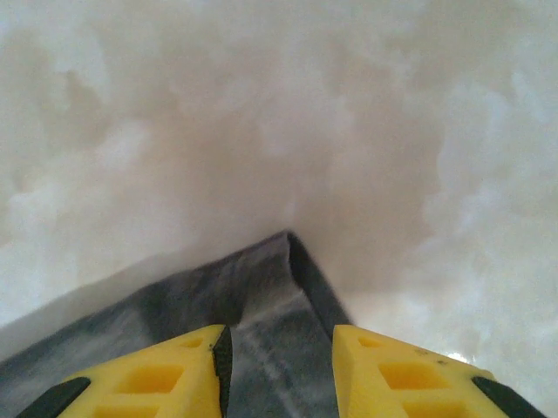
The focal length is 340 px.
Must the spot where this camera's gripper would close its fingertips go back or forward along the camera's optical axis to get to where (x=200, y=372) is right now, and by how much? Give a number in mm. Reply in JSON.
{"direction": "back", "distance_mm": 27}

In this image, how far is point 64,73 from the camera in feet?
0.335

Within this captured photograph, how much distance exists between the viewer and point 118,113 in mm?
103

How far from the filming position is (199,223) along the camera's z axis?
10.7 cm

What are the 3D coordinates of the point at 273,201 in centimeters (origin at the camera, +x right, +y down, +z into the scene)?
(-0.2, -0.3, 10.5)

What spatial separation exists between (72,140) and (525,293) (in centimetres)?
14.8

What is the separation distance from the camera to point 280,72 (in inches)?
3.94

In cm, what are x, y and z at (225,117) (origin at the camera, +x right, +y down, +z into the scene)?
(-1.6, -2.9, 10.2)

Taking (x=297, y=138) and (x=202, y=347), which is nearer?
(x=202, y=347)

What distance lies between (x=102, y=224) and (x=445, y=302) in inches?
4.38

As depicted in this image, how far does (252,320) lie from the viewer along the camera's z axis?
0.358 ft

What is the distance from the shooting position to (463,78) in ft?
0.323

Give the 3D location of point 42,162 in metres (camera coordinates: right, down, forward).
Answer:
(-0.074, -0.016, 0.106)

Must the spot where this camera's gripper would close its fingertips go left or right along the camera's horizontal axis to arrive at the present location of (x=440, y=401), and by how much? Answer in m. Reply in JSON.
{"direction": "right", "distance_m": 0.027}

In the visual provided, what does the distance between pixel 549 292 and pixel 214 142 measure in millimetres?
113

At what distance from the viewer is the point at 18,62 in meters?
0.102

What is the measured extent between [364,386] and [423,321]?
0.178ft

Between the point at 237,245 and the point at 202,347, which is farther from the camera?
the point at 237,245

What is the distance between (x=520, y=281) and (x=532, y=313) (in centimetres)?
1.1

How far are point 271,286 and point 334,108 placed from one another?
5.7cm

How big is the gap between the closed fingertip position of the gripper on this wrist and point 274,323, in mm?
16

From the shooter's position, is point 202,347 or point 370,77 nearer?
point 202,347

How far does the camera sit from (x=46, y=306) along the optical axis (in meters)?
0.112

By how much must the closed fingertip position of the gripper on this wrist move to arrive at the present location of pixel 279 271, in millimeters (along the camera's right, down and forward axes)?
(-1, -17, 13)

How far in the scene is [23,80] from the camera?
0.103 m
